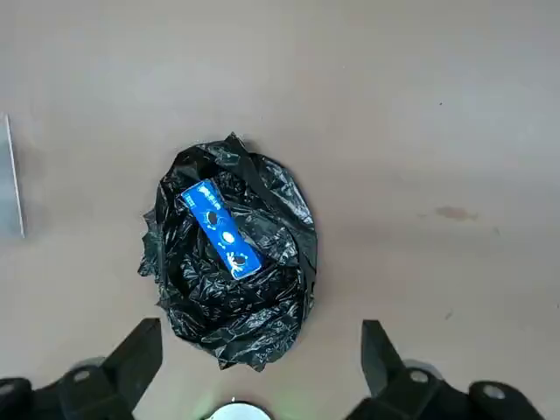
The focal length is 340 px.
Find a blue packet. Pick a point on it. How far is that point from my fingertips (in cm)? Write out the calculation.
Where the fingertips would meet: pixel (263, 324), depth: about 15.6 cm
Blue packet: pixel (221, 228), depth: about 56.4 cm
Ahead = object depth - fingertip depth = 56.4 - 15.6 = 40.8 cm
Right of the fingertips: about -9.1 cm
Down from the fingertips: about -2.7 cm
Distance = sqrt(ahead^2 + right^2 + down^2) = sqrt(40.8^2 + (-9.1)^2 + (-2.7)^2) = 41.9 cm
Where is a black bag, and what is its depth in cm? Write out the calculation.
Location: (218, 306)
Edge pixels: (179, 337), (286, 168)
Size in pixels = sqrt((286 - 179)^2 + (337 - 168)^2) = 200 px
Physical size: about 36.4 cm
Distance from the camera = focal length * physical size / size in pixels = 340 * 36.4 / 200 = 61.9 cm
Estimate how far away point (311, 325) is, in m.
0.673
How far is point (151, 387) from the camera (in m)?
0.726
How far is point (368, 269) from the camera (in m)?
0.639
